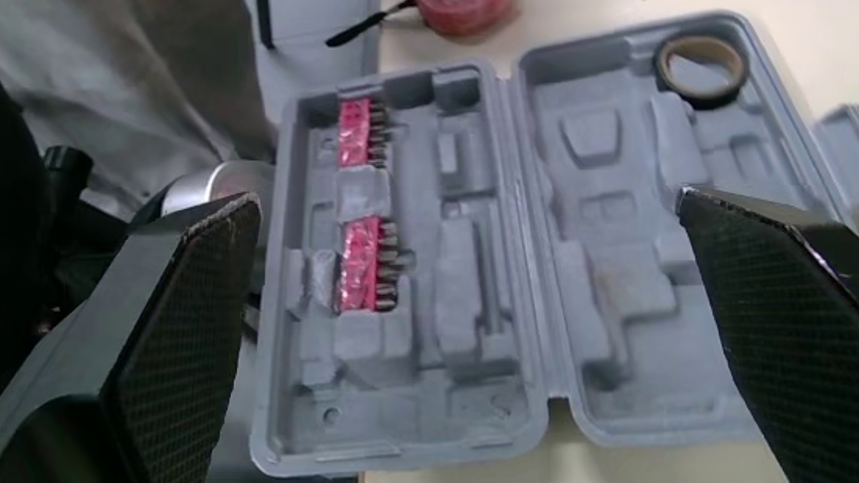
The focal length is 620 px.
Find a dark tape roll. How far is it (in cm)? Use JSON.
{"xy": [697, 47], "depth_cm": 31.1}
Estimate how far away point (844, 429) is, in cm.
6.5
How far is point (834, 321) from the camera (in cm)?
6.5
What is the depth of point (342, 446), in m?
0.24
